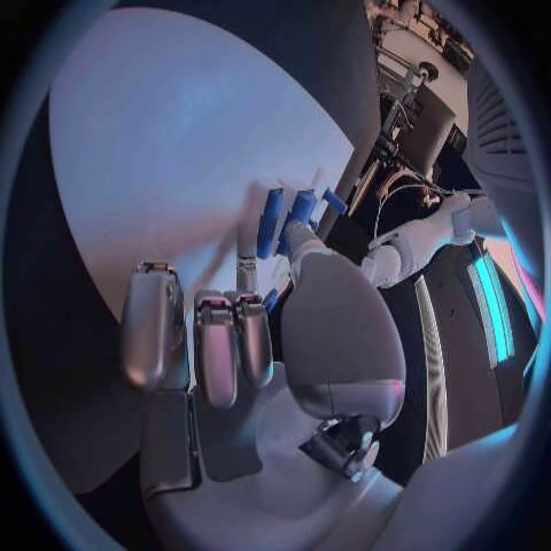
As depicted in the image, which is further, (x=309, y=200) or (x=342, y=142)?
(x=342, y=142)

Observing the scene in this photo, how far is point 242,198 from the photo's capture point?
0.111 meters

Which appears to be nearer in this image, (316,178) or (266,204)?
(266,204)

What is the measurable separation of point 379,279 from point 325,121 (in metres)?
0.324

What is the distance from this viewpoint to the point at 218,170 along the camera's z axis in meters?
0.081

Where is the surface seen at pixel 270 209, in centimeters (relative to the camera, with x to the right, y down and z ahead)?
(-0.1, -4.1, 11.6)

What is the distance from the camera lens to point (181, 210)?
76 mm

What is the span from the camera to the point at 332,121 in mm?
138

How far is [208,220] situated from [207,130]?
4.8 centimetres

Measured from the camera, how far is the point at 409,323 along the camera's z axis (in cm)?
148.5

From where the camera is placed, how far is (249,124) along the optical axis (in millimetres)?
76

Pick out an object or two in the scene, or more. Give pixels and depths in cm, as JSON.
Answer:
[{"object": "blue rectangular block", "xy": [271, 222], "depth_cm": 12.3}]

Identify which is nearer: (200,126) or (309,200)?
(200,126)

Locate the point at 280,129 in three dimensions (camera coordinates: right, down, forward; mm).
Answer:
(7, -88, 96)

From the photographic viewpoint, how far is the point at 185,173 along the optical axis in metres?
0.066

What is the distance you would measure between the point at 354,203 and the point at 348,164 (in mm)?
1403

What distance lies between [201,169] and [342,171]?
0.300 m

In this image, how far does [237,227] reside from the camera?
4.95 inches
